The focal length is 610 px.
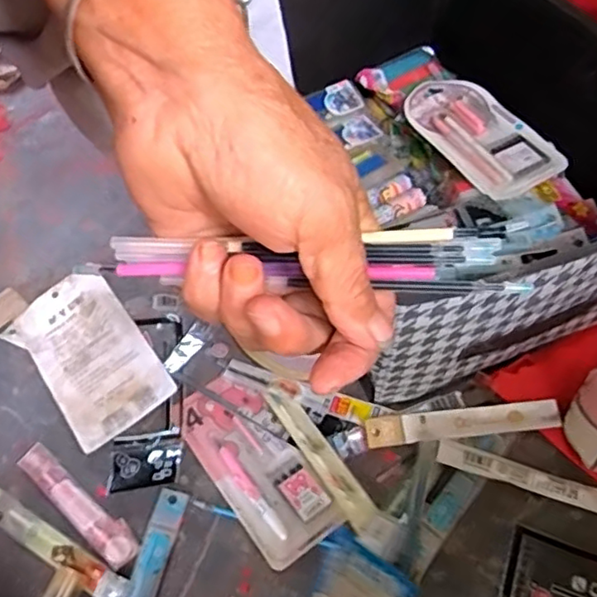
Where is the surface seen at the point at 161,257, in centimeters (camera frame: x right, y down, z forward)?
(-4.8, -1.4, 21.5)

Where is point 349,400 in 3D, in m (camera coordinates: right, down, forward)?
(0.047, 0.095, 0.570)

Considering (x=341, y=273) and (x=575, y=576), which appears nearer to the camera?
(x=341, y=273)

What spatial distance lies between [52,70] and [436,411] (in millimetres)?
414

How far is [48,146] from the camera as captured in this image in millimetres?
758

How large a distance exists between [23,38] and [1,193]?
444 mm

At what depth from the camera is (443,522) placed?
0.501 metres

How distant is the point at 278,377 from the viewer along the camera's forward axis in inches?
22.93

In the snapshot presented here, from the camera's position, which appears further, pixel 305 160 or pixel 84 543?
pixel 84 543

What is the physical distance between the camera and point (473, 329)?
0.471 m

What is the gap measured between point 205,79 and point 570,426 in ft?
1.576

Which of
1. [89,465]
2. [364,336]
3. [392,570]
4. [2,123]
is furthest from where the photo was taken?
[2,123]

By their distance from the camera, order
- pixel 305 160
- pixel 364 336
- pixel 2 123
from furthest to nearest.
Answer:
1. pixel 2 123
2. pixel 364 336
3. pixel 305 160

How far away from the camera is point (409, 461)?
0.537 meters

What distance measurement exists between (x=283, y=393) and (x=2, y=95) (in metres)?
0.577

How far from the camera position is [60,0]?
196mm

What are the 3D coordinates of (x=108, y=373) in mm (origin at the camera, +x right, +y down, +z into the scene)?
(-179, 70, 569)

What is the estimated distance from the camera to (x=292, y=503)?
51.2cm

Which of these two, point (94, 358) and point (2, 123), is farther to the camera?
point (2, 123)

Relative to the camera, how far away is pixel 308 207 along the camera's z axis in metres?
0.179

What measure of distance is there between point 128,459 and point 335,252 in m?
0.411

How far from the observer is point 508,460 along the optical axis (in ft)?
1.756
